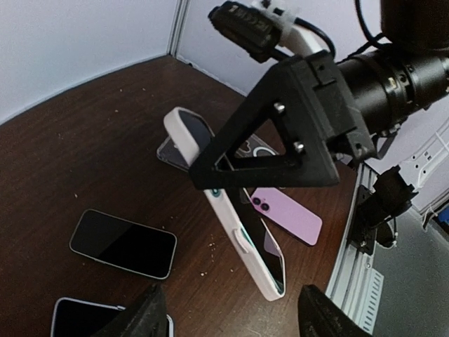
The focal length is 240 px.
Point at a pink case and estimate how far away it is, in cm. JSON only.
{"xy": [285, 212], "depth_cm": 41.9}
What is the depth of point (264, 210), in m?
0.407
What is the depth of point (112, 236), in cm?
29.3
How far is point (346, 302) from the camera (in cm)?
33.6
